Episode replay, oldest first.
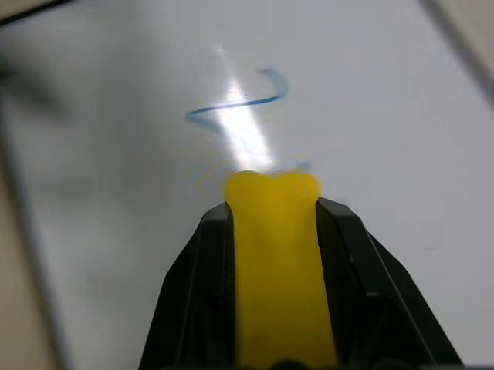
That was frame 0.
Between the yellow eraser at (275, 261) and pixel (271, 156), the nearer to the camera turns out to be the yellow eraser at (275, 261).
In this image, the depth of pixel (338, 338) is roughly 72 millimetres.
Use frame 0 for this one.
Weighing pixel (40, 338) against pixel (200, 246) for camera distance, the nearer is pixel (200, 246).
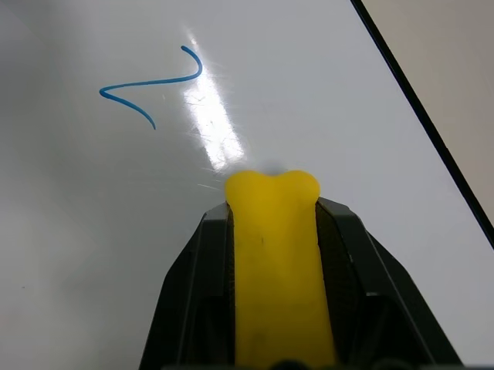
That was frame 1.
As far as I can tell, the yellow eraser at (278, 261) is 82 millimetres from the camera.
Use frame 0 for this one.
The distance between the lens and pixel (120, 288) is 116 millimetres.
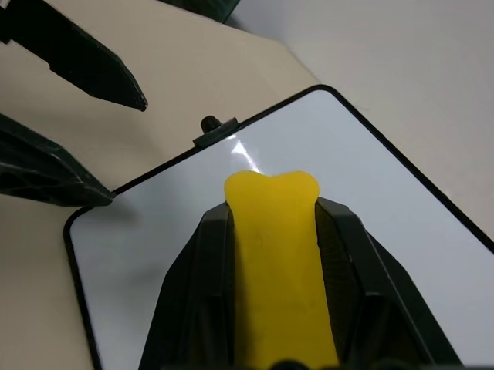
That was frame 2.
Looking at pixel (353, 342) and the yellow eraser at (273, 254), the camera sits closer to pixel (353, 342).
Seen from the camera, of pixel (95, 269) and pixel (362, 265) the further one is pixel (95, 269).
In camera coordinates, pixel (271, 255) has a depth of 88 millimetres.
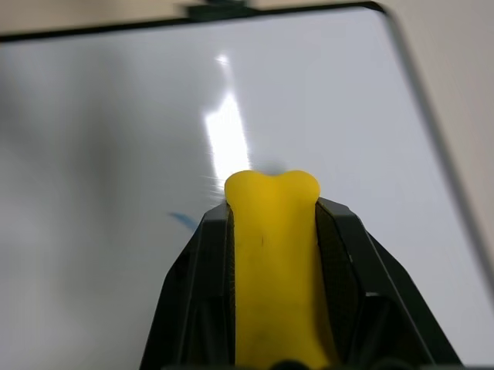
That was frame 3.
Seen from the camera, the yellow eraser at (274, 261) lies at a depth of 84 millimetres.
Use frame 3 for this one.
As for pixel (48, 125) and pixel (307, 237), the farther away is pixel (48, 125).
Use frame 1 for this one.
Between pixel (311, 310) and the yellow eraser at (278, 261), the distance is 15 millimetres.
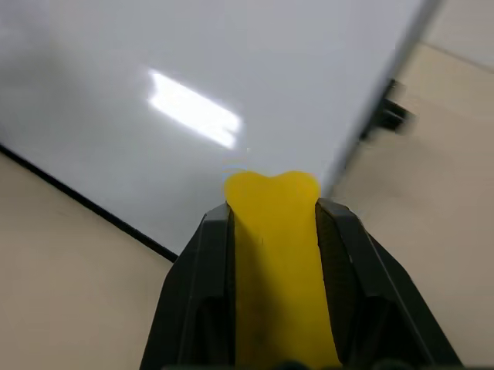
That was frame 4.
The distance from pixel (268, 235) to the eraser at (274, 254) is 6 millimetres.
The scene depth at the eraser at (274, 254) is 88 millimetres.
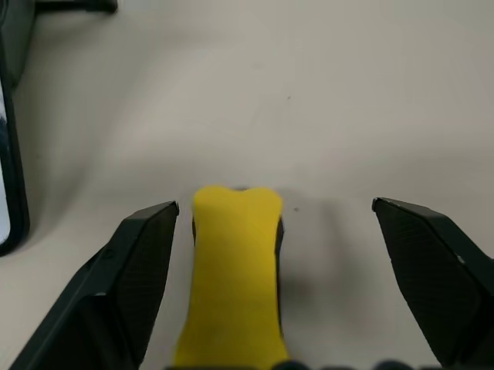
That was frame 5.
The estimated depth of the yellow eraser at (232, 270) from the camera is 104 millimetres.
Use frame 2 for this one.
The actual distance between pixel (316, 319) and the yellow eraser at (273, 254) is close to 21 millimetres.
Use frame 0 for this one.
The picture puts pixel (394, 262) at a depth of 67 millimetres.
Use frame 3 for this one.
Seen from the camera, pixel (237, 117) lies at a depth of 126 millimetres.
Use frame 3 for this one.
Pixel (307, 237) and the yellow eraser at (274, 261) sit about 13 millimetres from each other.
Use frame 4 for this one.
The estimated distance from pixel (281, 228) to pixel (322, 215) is 13 millimetres.
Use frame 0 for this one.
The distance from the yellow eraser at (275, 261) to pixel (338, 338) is 24 millimetres.
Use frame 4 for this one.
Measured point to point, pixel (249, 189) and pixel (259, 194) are 3 millimetres apart.
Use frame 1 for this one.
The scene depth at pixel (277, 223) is 88 millimetres.
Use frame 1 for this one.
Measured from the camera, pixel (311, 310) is 75 millimetres away.
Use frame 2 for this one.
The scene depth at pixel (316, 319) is 79 millimetres.
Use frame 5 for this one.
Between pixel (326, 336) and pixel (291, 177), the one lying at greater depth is pixel (291, 177).
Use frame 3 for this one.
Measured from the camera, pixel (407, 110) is 134 millimetres away.
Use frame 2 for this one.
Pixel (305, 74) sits 656 millimetres from the camera.
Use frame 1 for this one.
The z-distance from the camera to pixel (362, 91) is 139 millimetres.
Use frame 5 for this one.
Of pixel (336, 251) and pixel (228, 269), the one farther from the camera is pixel (336, 251).
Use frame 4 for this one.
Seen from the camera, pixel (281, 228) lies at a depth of 91 millimetres.
